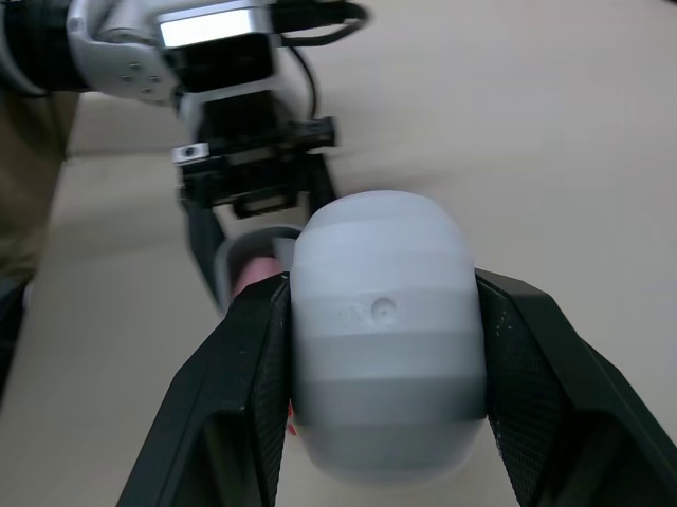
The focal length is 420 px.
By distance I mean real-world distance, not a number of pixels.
need distance pixel (72, 22) to pixel (196, 173)
Tell me briefly.

approx 112 millimeters

At what distance from the camera does pixel (263, 182) appear? Tell me briefly.

Approximately 198 millimeters.

What's the spatial distance between pixel (358, 389) and pixel (263, 182)? Tell me briefly.

About 143 millimeters.

Work out how far pixel (222, 201) is from pixel (168, 406). Tell me briefly.

Just about 148 millimeters.

